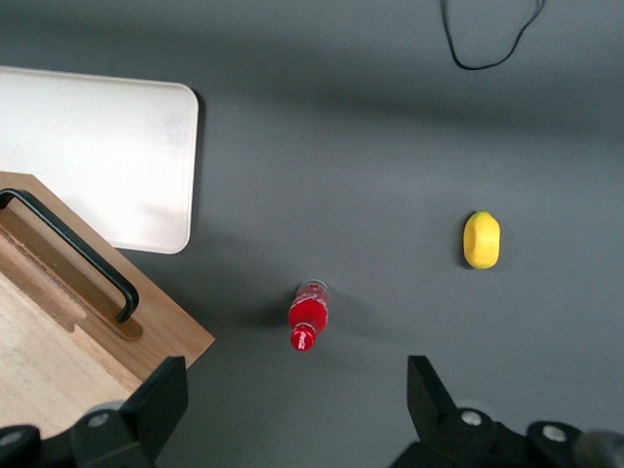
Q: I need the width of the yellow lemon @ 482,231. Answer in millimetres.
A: Best guess: 51 millimetres.
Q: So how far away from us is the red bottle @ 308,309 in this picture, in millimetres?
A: Roughly 487 millimetres from the viewpoint.
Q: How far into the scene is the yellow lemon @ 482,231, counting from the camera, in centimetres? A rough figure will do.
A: It's roughly 54 centimetres from the lens.
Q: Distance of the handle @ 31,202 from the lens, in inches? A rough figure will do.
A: Around 14 inches.
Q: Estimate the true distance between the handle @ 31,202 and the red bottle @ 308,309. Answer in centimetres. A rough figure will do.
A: Looks like 32 centimetres.
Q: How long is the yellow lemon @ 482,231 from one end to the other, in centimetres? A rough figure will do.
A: I'd put the yellow lemon @ 482,231 at 9 centimetres.
